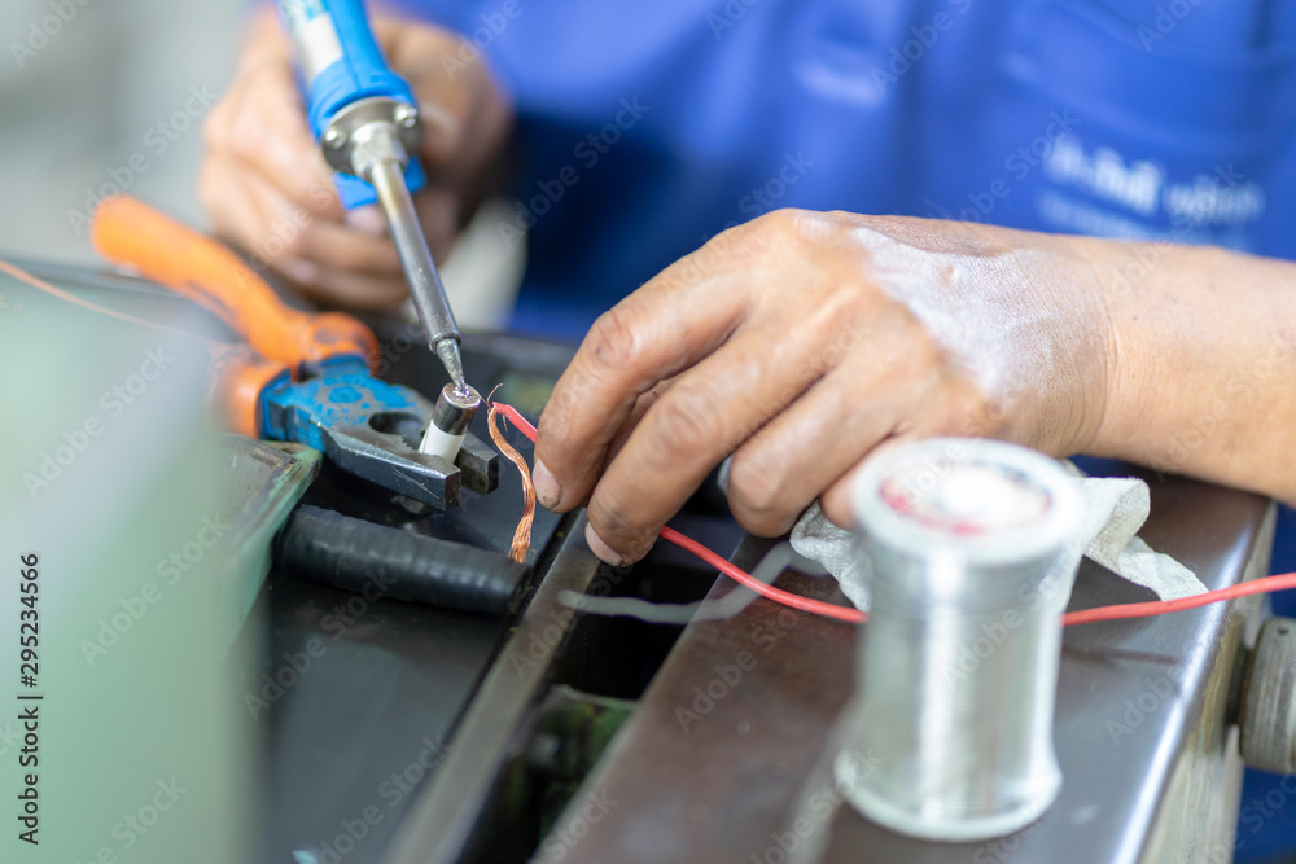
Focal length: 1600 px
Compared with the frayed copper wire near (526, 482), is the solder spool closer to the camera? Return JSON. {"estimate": true}
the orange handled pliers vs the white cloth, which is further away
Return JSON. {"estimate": "orange handled pliers"}
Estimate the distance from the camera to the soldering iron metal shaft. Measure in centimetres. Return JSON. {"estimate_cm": 51.3}
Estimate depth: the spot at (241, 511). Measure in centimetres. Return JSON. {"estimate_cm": 43.9}
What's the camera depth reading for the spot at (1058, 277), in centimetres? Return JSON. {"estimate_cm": 48.8}
